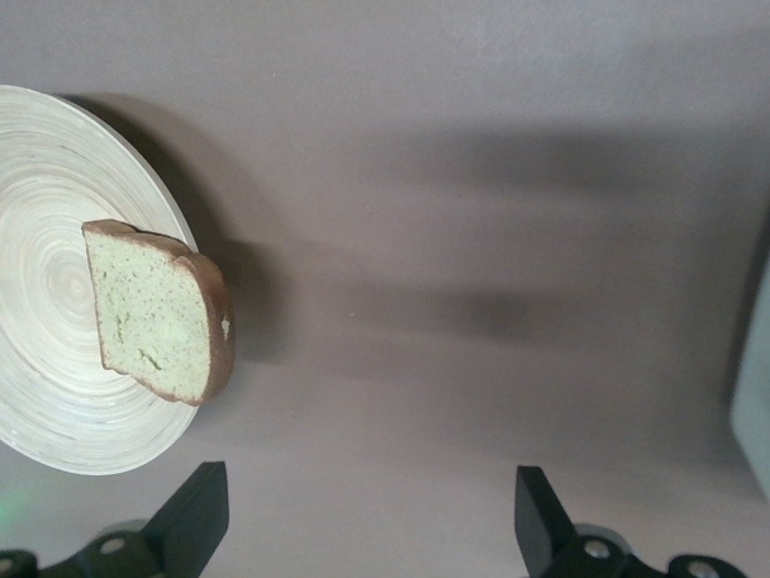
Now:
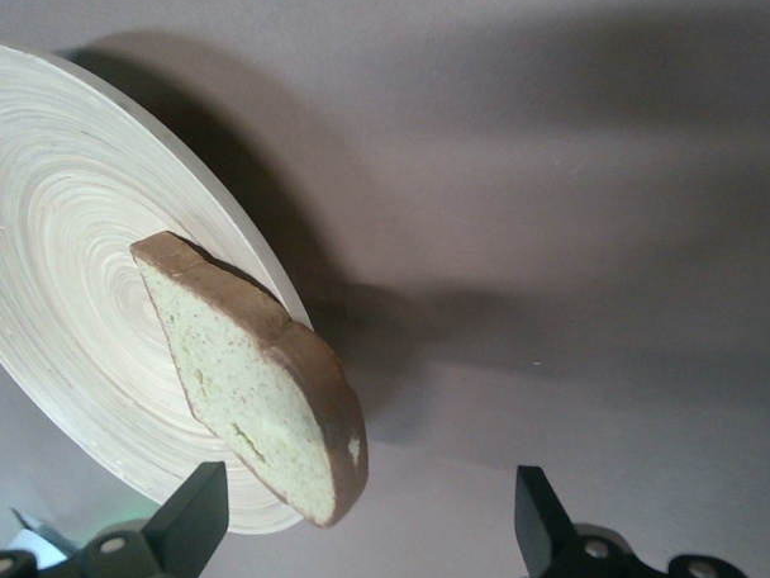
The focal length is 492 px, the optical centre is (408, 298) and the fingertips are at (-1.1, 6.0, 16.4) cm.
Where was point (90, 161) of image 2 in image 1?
[58, 168]
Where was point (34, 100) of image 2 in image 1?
[31, 124]
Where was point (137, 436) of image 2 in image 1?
[37, 406]
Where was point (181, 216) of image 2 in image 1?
[121, 203]
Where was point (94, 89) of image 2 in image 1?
[83, 114]
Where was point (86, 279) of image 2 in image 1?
[24, 265]
